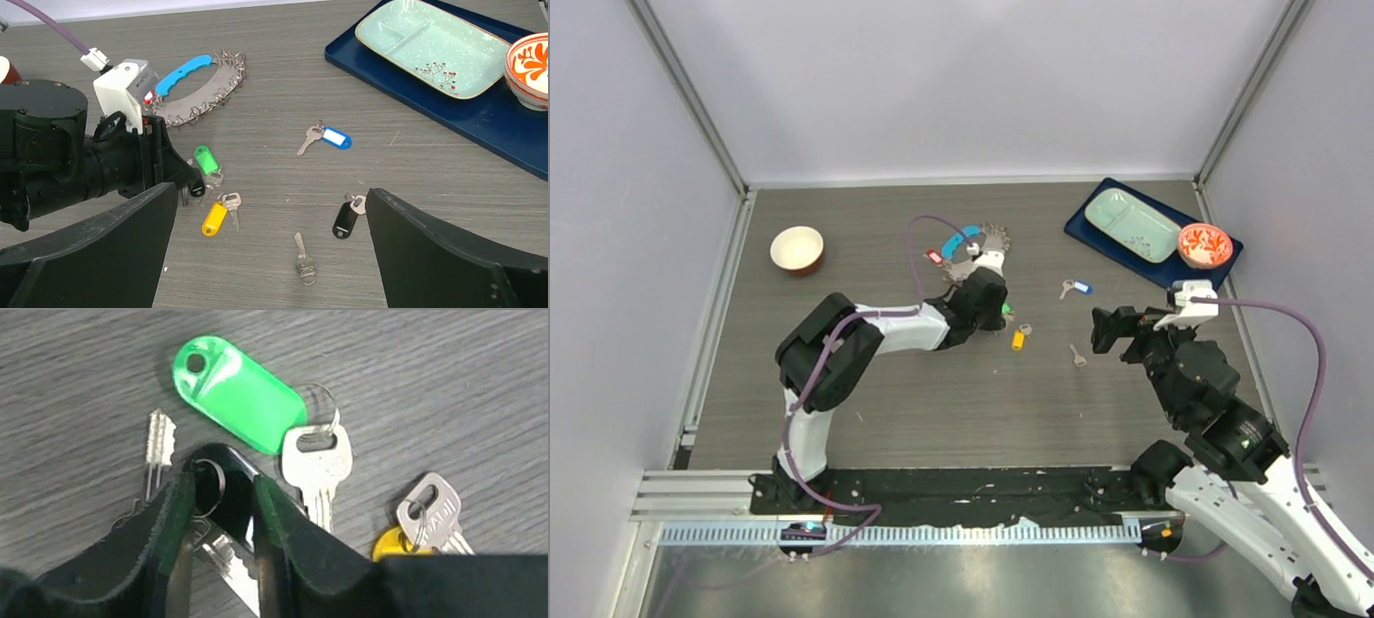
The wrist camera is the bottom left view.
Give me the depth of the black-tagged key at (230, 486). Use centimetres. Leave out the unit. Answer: 15.4
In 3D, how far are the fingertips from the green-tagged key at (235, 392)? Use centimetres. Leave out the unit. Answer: 2.9
